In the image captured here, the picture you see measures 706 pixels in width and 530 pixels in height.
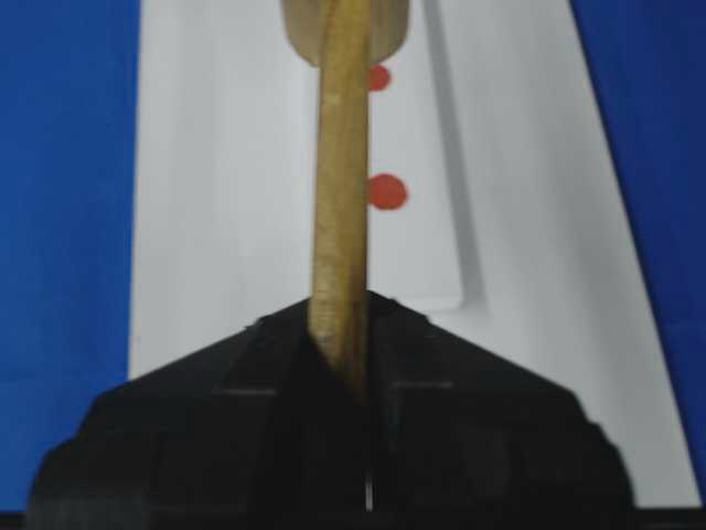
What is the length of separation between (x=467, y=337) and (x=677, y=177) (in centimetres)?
13.6

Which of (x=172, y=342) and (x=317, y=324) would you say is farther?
(x=172, y=342)

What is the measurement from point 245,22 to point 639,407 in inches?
10.28

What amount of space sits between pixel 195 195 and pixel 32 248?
7.5 centimetres

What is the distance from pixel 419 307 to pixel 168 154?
0.138 metres

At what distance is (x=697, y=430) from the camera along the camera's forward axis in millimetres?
298

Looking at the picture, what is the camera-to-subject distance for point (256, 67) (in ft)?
1.162

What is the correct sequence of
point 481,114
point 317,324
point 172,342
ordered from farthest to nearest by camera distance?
1. point 481,114
2. point 172,342
3. point 317,324

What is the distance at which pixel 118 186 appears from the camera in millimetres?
329

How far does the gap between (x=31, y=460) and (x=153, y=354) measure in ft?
0.200

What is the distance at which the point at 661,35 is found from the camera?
1.235 feet

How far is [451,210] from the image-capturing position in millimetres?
313

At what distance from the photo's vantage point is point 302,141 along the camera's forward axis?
1.111ft

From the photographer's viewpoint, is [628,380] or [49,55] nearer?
[628,380]

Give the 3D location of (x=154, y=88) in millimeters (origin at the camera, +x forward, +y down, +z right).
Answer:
(347, -90, -94)

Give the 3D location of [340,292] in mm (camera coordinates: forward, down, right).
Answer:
(120, 3, -1)

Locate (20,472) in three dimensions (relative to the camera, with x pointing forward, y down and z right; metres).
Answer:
(0.278, 0.076, -0.127)

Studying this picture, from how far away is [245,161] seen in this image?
333 millimetres

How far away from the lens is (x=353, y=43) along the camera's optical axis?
0.433ft

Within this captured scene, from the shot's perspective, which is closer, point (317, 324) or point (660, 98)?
point (317, 324)

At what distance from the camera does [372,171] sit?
31.7cm

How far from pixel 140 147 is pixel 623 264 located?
0.227 metres

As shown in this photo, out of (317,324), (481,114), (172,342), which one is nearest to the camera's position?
(317,324)
